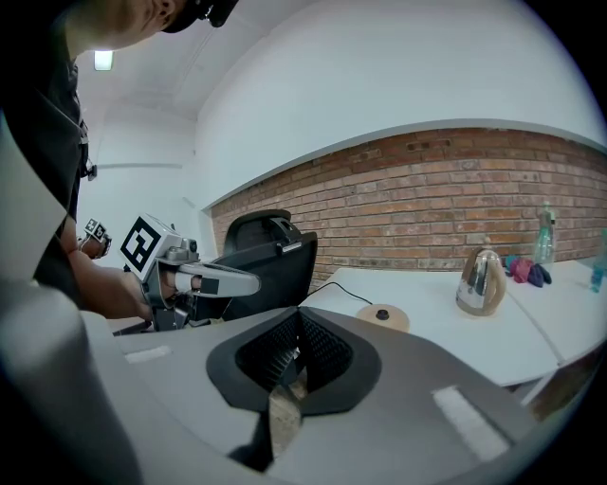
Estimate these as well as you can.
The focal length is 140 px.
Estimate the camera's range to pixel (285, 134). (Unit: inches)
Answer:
Approximately 31.7 inches.
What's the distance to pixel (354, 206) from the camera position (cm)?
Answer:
Roughly 78.2 centimeters.
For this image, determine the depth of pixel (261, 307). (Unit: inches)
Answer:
The camera is 18.2 inches from pixel (261, 307).
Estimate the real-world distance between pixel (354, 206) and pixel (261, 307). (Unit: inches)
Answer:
Estimated: 27.1 inches.
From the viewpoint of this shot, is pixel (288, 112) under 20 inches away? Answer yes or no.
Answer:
No.
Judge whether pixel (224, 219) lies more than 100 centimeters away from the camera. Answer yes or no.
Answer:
Yes.
